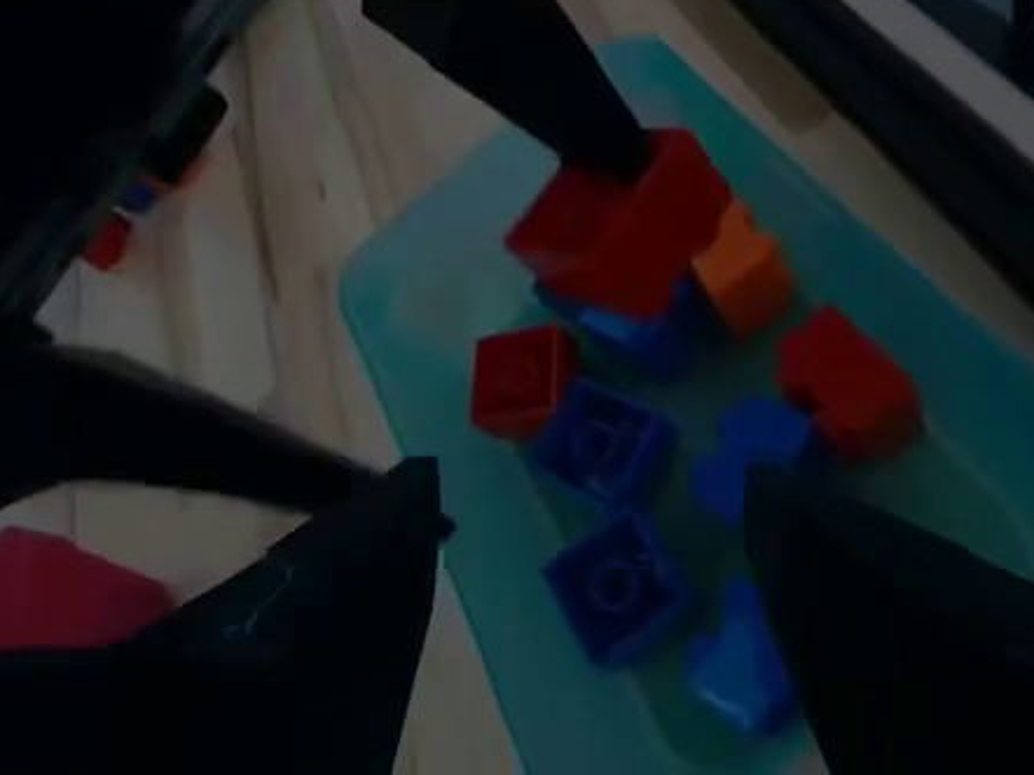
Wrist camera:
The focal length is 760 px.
Input: Which way should the camera pan to bring the small blue cube near (735, 668) to the middle of the frame: right or left?
Output: right
Input: If the photo were rotated a quarter turn clockwise, would the small blue cube near (735, 668) end up nearer the top or bottom?
Output: bottom
